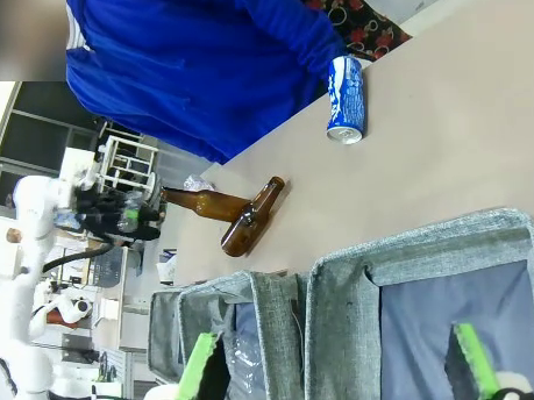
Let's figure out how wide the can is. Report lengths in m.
0.047 m
